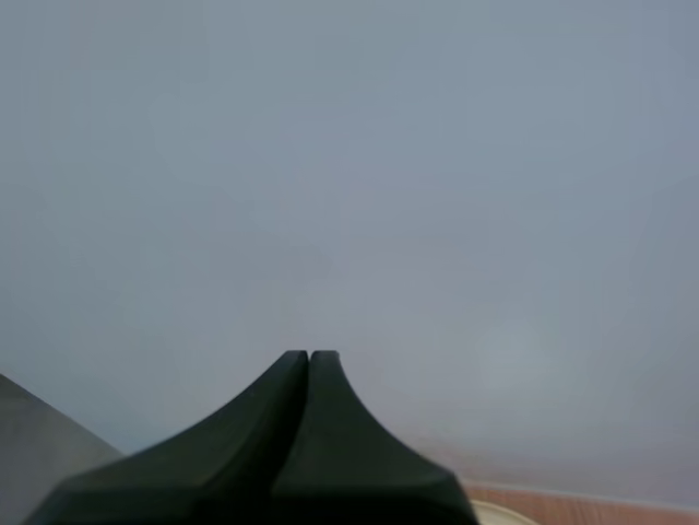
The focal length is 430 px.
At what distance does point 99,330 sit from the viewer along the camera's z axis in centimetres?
27.2

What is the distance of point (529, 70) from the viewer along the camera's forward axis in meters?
0.12

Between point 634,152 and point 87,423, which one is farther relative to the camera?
point 87,423

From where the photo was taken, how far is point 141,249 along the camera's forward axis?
0.661 feet

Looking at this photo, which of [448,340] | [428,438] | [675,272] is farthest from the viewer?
[428,438]

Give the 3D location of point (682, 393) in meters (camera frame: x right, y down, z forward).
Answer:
(0.164, 0.067, 0.213)

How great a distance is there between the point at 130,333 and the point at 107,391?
4.84 inches

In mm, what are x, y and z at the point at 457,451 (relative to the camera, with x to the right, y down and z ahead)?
(75, 142, 317)

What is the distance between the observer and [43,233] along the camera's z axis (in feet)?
0.68

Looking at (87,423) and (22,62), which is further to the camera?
(87,423)

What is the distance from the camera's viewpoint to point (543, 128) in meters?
0.13

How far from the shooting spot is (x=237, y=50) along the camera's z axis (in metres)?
0.12

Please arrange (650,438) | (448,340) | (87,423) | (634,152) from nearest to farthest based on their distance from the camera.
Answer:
(634,152) < (448,340) < (650,438) < (87,423)

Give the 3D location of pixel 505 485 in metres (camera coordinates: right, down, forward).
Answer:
(0.122, 0.184, 0.347)

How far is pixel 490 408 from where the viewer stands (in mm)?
258

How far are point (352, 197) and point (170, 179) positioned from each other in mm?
72

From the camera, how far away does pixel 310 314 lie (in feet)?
0.71

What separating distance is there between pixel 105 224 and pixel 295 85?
12.1 centimetres

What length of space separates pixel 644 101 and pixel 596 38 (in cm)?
2.4

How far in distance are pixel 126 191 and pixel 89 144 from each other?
0.88 inches

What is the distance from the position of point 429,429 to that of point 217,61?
0.855 feet

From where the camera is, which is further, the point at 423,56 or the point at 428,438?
the point at 428,438

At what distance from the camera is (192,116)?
0.472 feet
